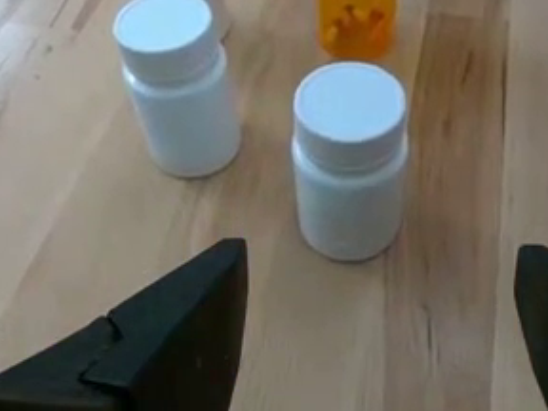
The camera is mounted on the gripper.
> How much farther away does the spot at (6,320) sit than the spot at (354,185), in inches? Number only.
1.6
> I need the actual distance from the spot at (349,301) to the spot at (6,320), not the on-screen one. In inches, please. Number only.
4.9
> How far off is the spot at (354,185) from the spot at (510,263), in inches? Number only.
3.1
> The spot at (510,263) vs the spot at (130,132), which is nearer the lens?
spot at (510,263)
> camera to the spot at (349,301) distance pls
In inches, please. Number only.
9.0
